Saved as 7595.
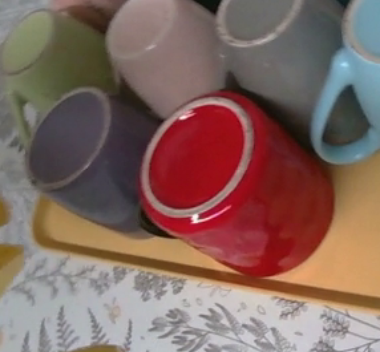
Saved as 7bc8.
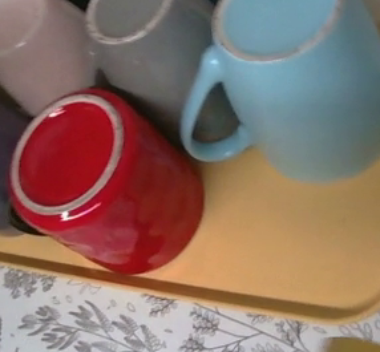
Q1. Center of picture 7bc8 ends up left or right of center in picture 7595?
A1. right

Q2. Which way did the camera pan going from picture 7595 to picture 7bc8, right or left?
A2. right

